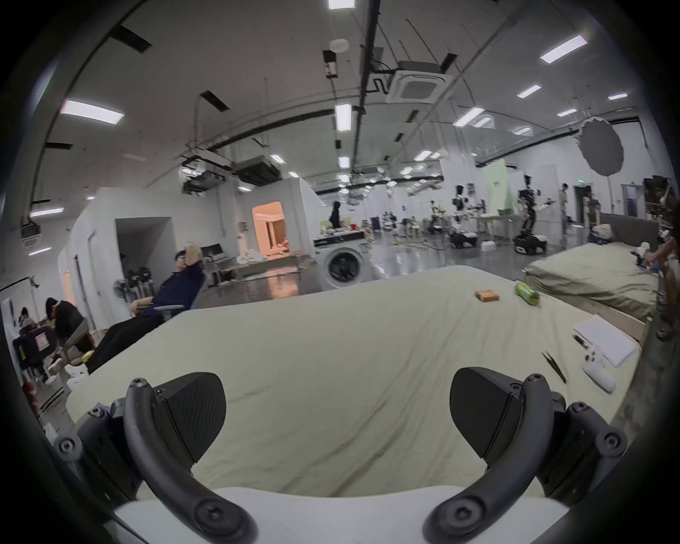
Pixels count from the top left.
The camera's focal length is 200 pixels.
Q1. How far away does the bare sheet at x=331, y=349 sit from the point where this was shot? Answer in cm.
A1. 57.6 cm

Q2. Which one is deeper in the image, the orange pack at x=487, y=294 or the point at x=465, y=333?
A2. The orange pack at x=487, y=294

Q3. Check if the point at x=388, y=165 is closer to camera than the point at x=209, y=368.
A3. Nope

